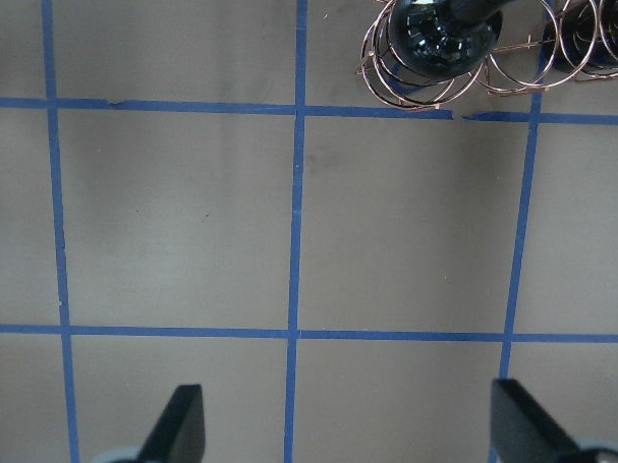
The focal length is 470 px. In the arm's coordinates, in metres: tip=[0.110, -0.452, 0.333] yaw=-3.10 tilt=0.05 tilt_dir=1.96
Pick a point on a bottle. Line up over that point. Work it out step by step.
Bottle: at (443, 25)
Where the gripper would land: (316, 231)
Error right in the picture ≈ 0.074 m
Error up in the picture ≈ 0.156 m
Picture right, in the arm's axes = (cos(yaw), sin(yaw)) = (cos(-3.10), sin(-3.10)) = (-0.999, -0.042)
Picture up, in the arm's axes = (-sin(yaw), cos(yaw)) = (0.042, -0.999)
Move = error right × picture right + error up × picture up = 0.074 × (-0.999, -0.042) + 0.156 × (0.042, -0.999) = (-0.067, -0.159) m
New position = tip + move = (0.110, -0.452) + (-0.067, -0.159) = (0.043, -0.611) m
Distance to move = √((-0.067)² + (-0.159)²) = 0.173 m
Already lined up (within 0.02 m)? 0.173 ≥ 0.02, so no
